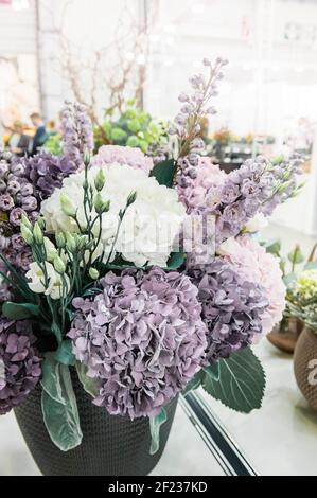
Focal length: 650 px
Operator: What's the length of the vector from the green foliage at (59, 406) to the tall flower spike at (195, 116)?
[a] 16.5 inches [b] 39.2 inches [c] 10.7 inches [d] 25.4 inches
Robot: a
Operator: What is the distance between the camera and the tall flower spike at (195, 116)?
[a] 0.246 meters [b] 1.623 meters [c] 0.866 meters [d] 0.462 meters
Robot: c
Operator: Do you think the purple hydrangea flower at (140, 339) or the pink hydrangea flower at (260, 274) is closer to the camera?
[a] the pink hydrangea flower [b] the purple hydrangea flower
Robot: b
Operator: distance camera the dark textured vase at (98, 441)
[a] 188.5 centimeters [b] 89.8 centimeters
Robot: b
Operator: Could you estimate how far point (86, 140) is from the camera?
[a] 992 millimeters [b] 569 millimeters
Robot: a
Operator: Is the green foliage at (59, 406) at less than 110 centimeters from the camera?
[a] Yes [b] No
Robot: a
